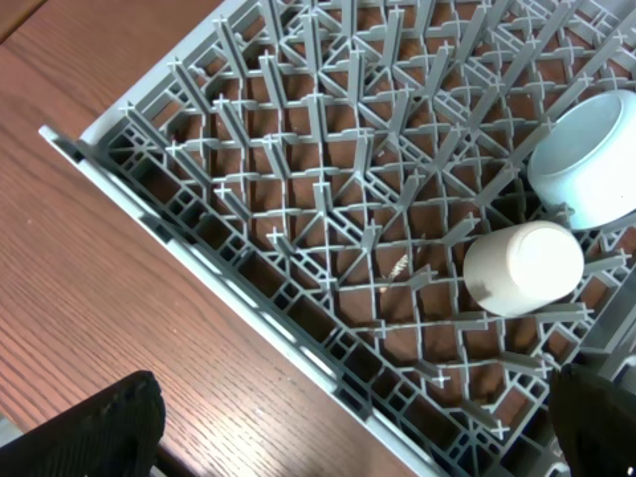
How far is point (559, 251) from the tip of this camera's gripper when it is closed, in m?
0.255

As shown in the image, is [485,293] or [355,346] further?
[355,346]

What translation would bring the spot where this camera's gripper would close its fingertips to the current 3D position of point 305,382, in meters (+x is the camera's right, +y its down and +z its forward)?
(-0.017, 0.096, 0.294)

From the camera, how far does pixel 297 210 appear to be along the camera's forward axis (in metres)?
0.405

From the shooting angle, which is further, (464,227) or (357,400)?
(464,227)

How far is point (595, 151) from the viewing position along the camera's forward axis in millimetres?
295

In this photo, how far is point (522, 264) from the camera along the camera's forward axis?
0.953 ft

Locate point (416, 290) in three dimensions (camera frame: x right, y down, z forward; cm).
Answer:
(9.1, 4.8, 38.8)

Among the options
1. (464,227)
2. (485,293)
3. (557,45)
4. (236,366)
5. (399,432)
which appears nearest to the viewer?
(399,432)

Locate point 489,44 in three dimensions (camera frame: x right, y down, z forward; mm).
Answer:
(177, -200, 430)

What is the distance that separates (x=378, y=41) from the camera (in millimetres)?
440

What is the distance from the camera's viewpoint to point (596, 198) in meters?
0.301

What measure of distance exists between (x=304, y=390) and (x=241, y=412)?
0.192 ft

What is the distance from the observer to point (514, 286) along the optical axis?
0.295m

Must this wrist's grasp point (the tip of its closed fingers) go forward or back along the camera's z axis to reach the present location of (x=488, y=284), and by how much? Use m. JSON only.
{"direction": "forward", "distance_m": 0.233}

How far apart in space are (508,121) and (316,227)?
0.707 ft

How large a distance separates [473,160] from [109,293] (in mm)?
369

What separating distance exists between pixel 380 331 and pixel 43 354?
31.0 centimetres

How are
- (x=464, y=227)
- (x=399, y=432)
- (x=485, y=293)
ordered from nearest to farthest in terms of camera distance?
(x=399, y=432) < (x=485, y=293) < (x=464, y=227)

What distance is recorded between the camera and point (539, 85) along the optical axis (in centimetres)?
41.2

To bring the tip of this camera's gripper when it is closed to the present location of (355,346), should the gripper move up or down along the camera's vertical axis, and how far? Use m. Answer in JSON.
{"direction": "down", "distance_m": 0.061}

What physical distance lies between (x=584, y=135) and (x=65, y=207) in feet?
1.545

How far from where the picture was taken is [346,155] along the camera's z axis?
0.418 metres

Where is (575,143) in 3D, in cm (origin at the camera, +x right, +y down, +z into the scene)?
(20.1, -7.4, 31.9)

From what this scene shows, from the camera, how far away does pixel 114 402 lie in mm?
82

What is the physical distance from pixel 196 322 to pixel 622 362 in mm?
355

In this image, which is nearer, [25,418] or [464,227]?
[464,227]
